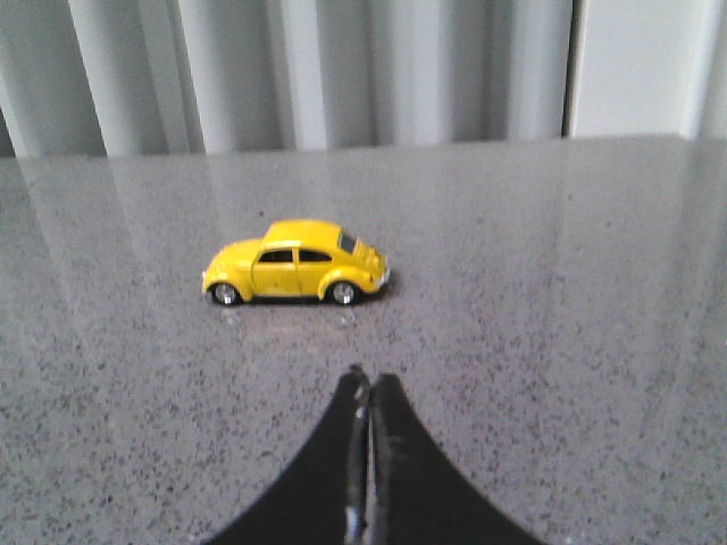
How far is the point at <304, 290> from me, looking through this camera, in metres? 0.322
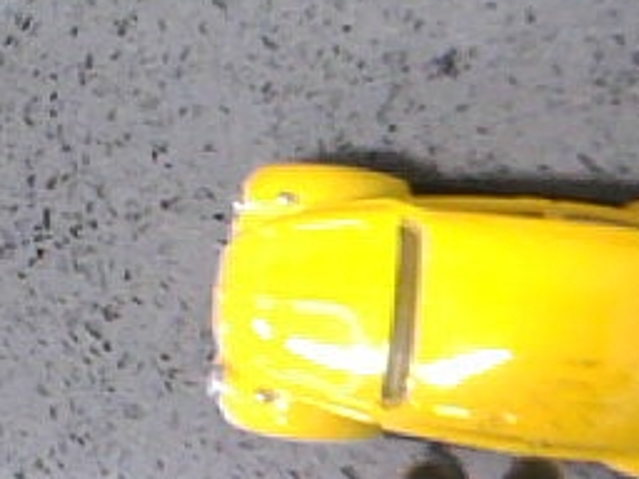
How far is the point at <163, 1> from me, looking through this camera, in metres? 0.243
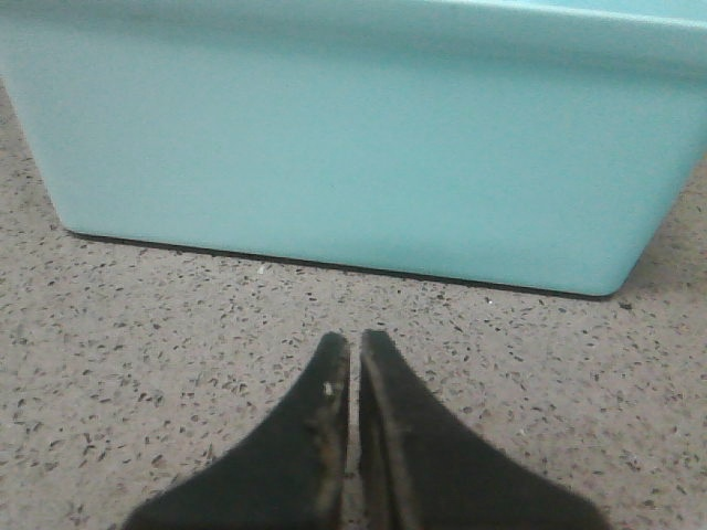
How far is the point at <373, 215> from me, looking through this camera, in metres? 0.190
